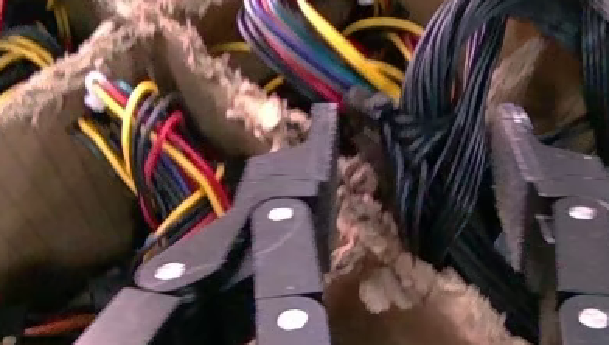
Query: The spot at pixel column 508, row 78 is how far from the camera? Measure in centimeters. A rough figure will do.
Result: Approx. 21 centimeters.
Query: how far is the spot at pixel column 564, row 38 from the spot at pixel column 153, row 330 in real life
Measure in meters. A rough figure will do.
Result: Approx. 0.15 meters.
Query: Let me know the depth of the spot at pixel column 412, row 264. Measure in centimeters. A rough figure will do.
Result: Approx. 17 centimeters.
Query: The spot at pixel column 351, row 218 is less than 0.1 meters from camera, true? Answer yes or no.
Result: No.
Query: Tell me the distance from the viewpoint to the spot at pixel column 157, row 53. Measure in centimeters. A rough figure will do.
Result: Approx. 19 centimeters.
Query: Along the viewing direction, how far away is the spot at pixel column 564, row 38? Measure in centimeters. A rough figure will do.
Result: Approx. 19 centimeters.
